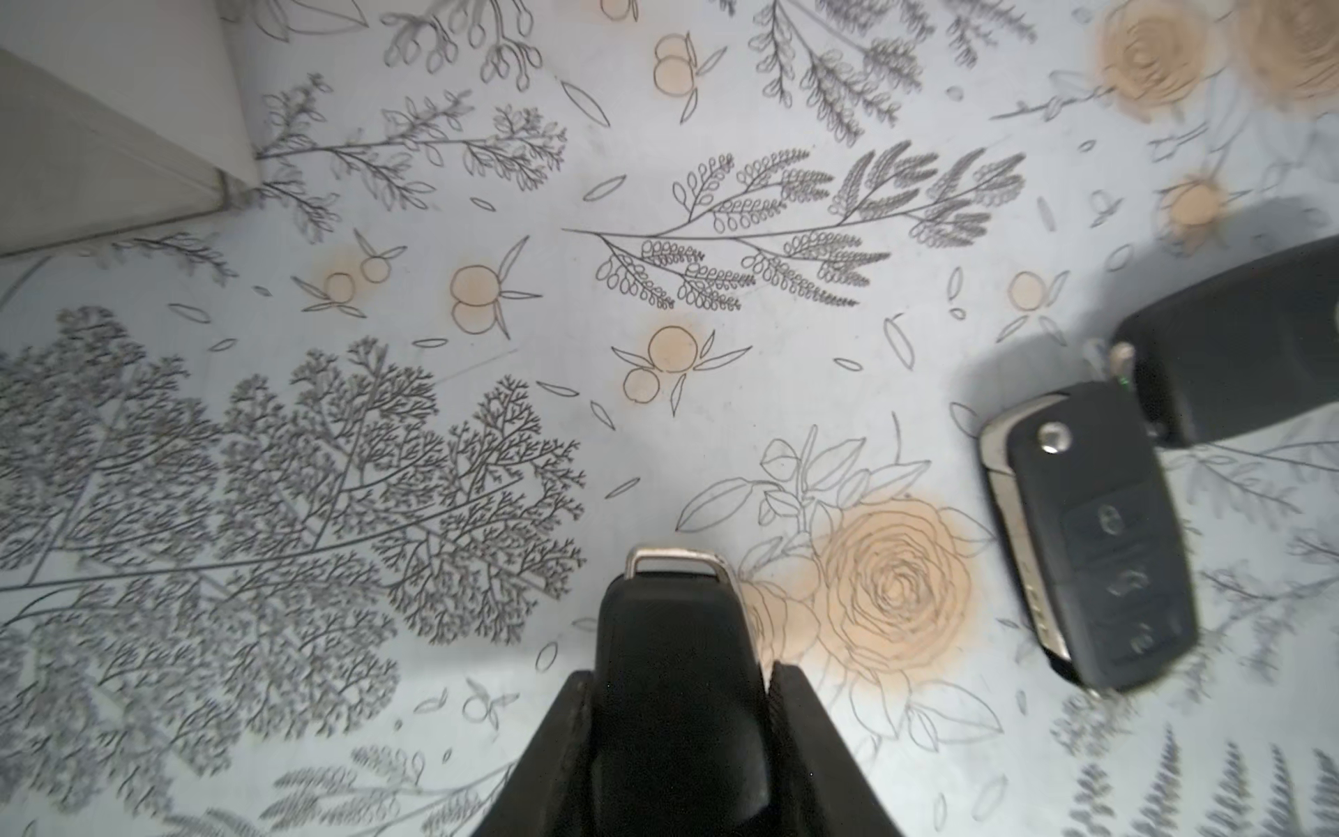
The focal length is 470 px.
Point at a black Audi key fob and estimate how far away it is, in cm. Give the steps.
Pixel: (1090, 521)
Opposite edges: (1047, 395), (1142, 683)
Apparent size = √((1142 − 1047)² + (683 − 395)²) = 303 px
Actual size ≈ 6.4 cm
Depth = focal length × actual size / apparent size = 470 × 6.4 / 303 = 9.9 cm
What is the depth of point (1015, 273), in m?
0.117
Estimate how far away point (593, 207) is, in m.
0.111
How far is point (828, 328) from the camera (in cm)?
11.5
